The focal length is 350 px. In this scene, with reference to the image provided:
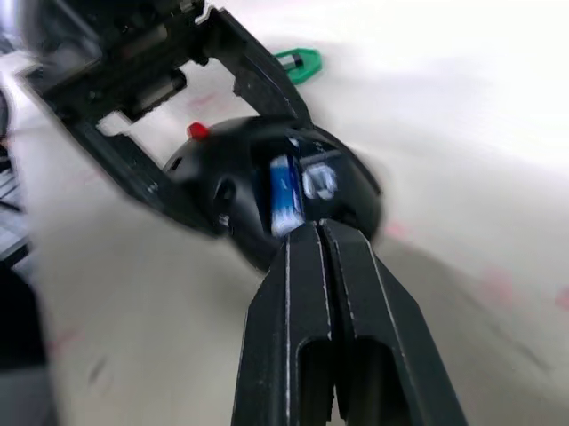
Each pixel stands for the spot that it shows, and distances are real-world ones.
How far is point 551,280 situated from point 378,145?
8.5 centimetres

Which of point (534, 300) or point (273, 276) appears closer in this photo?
point (273, 276)

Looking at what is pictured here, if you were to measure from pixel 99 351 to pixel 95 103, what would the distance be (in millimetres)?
98

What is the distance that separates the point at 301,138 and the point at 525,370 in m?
0.100

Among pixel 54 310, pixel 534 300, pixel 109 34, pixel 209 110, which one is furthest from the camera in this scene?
pixel 209 110

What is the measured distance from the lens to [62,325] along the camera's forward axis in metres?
0.139

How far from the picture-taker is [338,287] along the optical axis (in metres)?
0.067

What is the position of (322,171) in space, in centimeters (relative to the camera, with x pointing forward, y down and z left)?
(12.7, -1.4, -1.4)

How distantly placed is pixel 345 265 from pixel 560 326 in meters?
0.065

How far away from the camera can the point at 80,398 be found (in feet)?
0.375

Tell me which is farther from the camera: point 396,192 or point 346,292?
point 396,192

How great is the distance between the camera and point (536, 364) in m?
0.084

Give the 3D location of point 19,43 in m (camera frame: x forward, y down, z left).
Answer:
(0.135, -0.066, 0.105)

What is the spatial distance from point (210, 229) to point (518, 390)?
0.106 metres

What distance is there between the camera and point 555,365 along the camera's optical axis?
0.082 meters

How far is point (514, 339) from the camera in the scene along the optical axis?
0.089 m

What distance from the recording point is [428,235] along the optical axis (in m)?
0.118

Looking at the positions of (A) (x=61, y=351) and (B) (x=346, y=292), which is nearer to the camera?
(B) (x=346, y=292)

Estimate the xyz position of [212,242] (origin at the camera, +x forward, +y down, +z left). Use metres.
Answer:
(0.146, 0.014, 0.030)

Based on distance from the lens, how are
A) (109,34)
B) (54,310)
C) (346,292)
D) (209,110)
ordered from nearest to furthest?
(346,292) → (109,34) → (54,310) → (209,110)

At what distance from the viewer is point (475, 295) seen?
10.0 centimetres

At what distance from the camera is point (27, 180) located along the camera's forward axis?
241 mm

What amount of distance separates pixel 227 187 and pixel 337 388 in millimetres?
83
